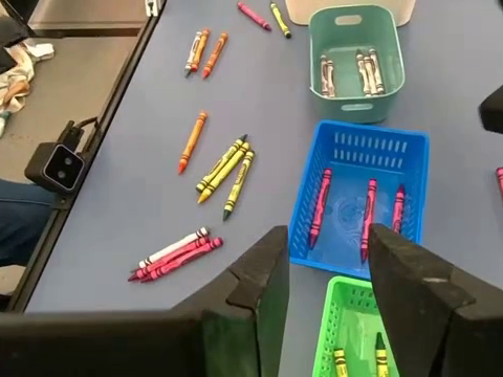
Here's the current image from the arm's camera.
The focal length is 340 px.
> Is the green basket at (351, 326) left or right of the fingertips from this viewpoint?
right
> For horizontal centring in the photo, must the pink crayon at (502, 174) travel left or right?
left
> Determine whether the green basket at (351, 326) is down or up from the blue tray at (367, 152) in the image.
down
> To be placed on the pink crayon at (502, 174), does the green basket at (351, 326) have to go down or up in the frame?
up
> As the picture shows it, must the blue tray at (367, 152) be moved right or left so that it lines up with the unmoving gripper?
left
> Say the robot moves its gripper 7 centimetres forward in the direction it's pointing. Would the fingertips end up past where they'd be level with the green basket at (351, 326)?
no
